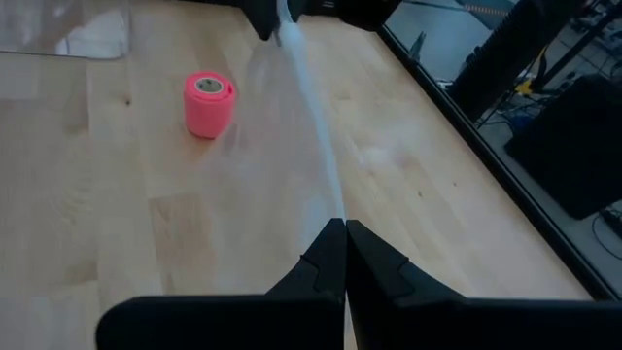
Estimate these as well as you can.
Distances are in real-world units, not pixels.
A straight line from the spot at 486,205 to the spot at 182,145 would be 406 millimeters long.
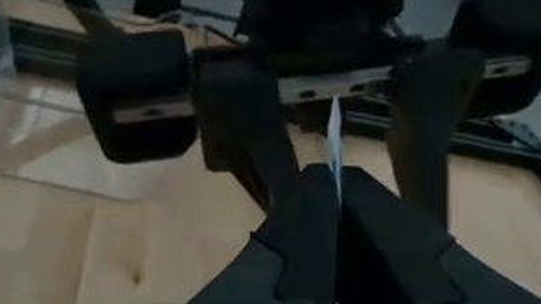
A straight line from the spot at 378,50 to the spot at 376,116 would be 485 millimeters long.
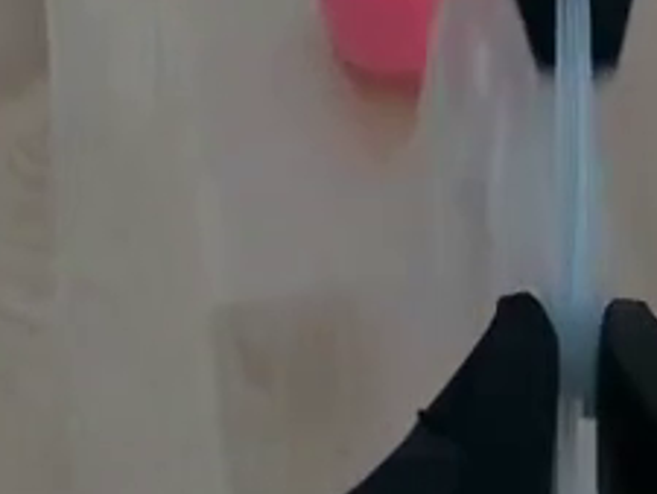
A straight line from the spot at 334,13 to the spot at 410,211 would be 67 millimeters long.
